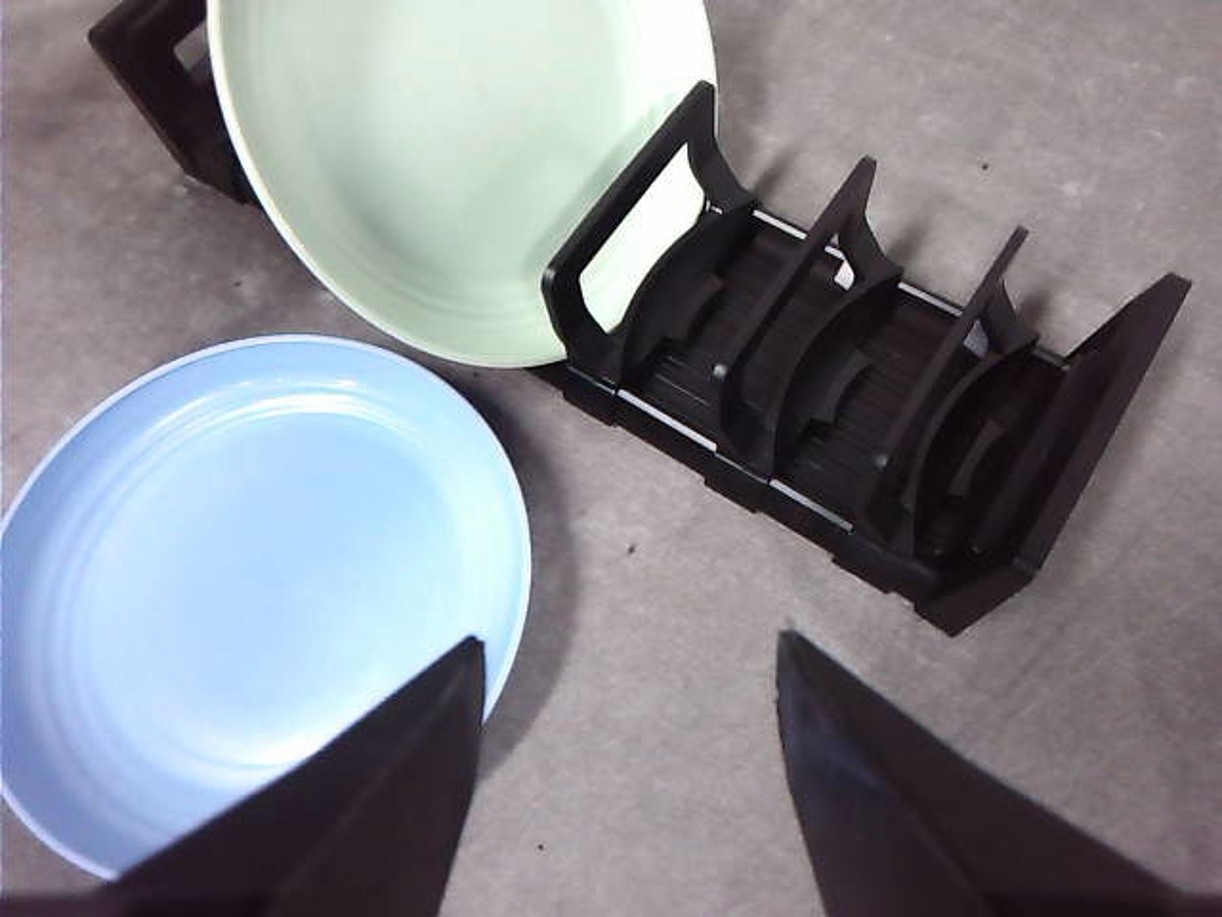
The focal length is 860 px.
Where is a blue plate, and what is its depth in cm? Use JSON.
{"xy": [287, 516], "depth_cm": 33.8}
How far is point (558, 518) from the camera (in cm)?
33.7
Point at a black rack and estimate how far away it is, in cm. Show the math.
Position in the image: (902, 425)
Opposite edges: (600, 198), (1091, 470)
Size in pixels = √((1091 − 600)² + (470 − 198)²) = 561 px
Physical size ≈ 17.9 cm
Depth = focal length × physical size ÷ size in pixels = 860 × 17.9 ÷ 561 = 27.4 cm
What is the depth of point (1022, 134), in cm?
39.6
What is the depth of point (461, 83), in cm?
31.6
